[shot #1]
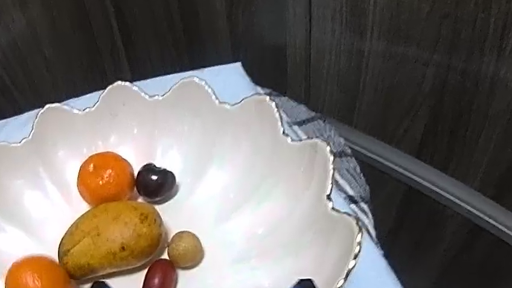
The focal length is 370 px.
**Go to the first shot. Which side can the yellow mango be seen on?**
left

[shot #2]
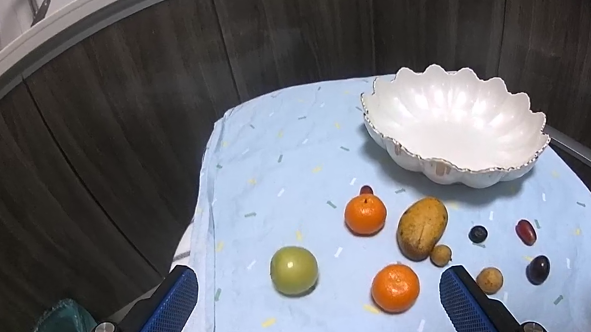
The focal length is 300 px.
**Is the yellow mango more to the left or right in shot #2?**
right

